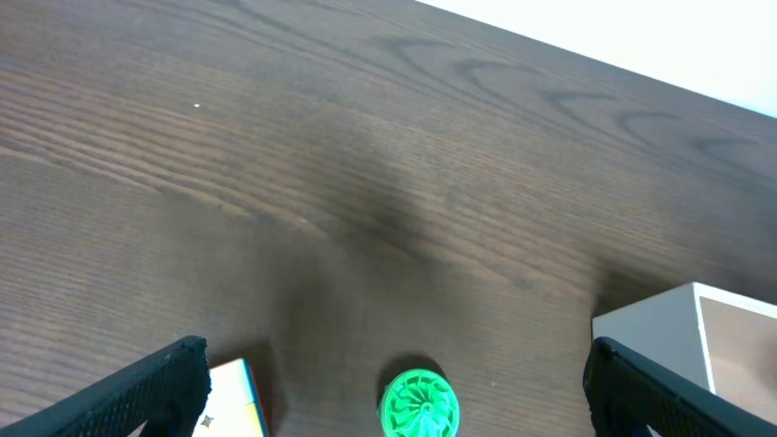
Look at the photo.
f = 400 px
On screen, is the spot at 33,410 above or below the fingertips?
below
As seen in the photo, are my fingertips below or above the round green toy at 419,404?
above
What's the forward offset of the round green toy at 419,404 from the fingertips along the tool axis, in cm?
10.4 cm
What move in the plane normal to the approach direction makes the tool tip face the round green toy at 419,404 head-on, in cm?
1.8 cm right; 14.7 cm down
